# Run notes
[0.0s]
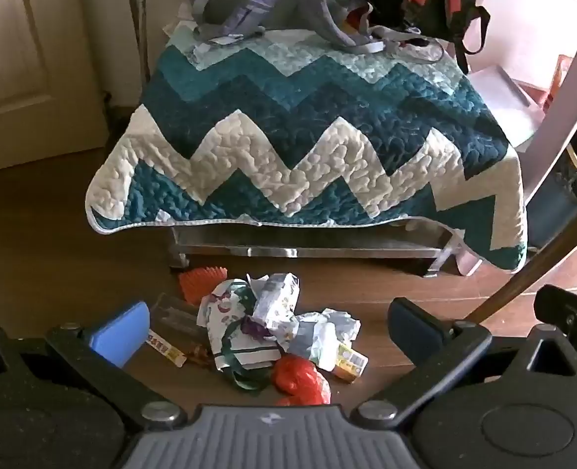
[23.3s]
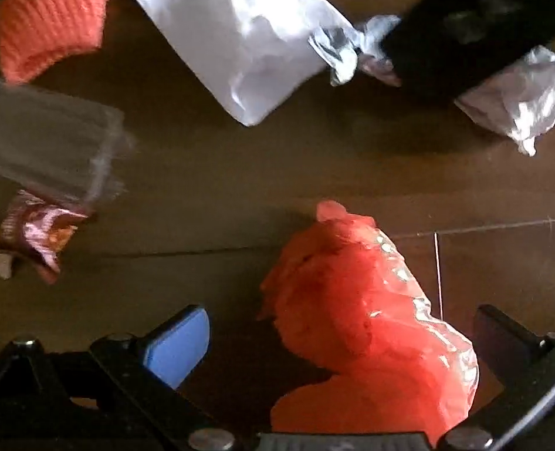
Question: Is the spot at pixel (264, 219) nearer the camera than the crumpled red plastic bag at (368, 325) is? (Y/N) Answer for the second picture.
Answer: N

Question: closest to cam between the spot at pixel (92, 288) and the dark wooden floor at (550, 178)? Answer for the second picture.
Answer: the dark wooden floor at (550, 178)

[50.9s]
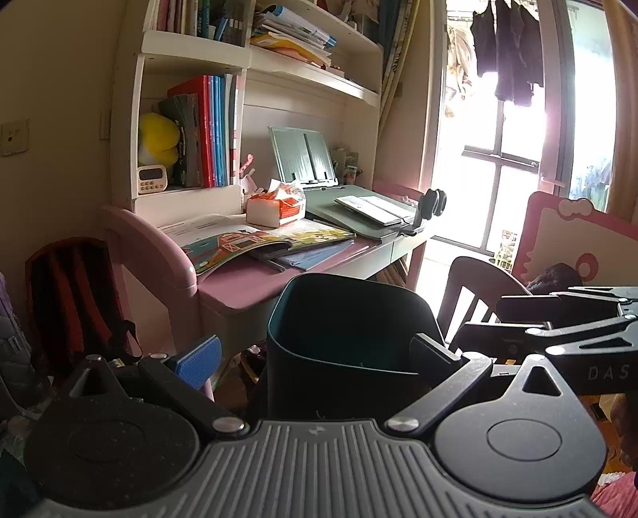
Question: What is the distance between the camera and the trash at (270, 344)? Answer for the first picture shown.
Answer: ~64.5 centimetres

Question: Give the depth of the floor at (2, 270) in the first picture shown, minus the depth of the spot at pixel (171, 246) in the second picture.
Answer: 47.7 centimetres

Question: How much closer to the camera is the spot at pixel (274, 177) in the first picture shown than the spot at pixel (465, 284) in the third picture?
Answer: 8.0 centimetres

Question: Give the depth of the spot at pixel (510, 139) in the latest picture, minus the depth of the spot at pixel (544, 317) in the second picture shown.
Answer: 199.2 centimetres

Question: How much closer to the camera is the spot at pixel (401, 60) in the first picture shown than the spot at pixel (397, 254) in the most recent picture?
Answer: 21.7 centimetres

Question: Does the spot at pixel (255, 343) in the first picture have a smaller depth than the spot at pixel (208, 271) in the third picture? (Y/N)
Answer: N

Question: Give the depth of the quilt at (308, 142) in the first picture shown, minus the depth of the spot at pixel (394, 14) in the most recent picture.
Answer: -52.8 centimetres

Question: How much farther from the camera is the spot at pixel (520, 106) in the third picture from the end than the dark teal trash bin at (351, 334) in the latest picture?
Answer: 26.8 centimetres

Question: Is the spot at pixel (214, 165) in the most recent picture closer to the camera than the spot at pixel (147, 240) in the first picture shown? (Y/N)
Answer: Y

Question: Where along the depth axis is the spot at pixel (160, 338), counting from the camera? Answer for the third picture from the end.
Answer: ~67.9 centimetres

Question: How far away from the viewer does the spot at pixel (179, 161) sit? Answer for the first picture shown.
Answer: ~49.6 centimetres

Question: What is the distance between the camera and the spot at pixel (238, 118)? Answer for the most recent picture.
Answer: ~68.0 centimetres

